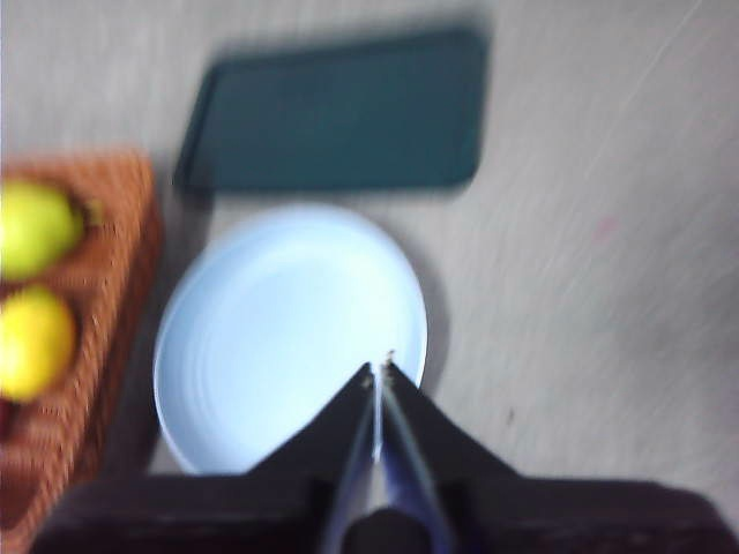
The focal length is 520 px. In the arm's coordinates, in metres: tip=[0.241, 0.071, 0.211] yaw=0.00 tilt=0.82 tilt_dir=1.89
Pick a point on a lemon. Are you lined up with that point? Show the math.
Lemon: at (36, 342)
Where the gripper would land, going straight down: (487, 457)
Offset right in the picture ≈ -0.321 m
Offset up in the picture ≈ 0.082 m
Picture right, in the arm's axes = (cos(yaw), sin(yaw)) = (cos(0.00), sin(0.00)) = (1.000, 0.000)
Picture up, in the arm's axes = (-sin(yaw), cos(yaw)) = (0.000, 1.000)
Move = offset right × picture right + offset up × picture up = -0.321 × (1.000, 0.000) + 0.082 × (0.000, 1.000) = (-0.321, 0.082) m
Target = tip + move = (0.241, 0.071) + (-0.321, 0.082) = (-0.080, 0.153) m
Distance to move = √((-0.321)² + 0.082²) = 0.331 m
Lined up (within 0.02 m)? 0.331 ≥ 0.02, so no
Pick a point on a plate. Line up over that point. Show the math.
Plate: at (284, 335)
Where the gripper would land, going straight down: (487, 457)
Offset right in the picture ≈ -0.138 m
Offset up in the picture ≈ 0.084 m
Picture right, in the arm's axes = (cos(yaw), sin(yaw)) = (cos(0.00), sin(0.00)) = (1.000, 0.000)
Picture up, in the arm's axes = (-sin(yaw), cos(yaw)) = (0.000, 1.000)
Move = offset right × picture right + offset up × picture up = -0.138 × (1.000, 0.000) + 0.084 × (0.000, 1.000) = (-0.138, 0.084) m
Target = tip + move = (0.241, 0.071) + (-0.138, 0.084) = (0.103, 0.155) m
Distance to move = √((-0.138)² + 0.084²) = 0.162 m
Lined up to begin with (within 0.02 m)? 0.162 ≥ 0.02, so no
